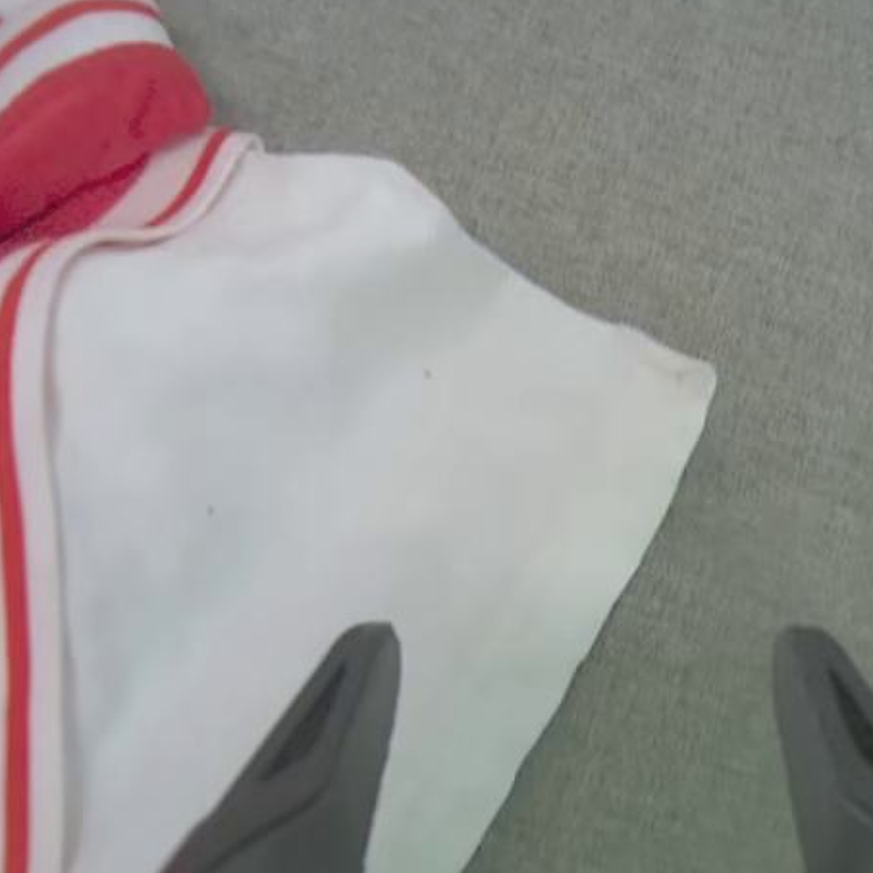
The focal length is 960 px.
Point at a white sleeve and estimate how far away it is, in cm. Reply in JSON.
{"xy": [367, 442], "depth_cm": 16.9}
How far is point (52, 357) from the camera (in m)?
0.147
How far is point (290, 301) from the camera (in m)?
0.158
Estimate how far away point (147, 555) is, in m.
0.153
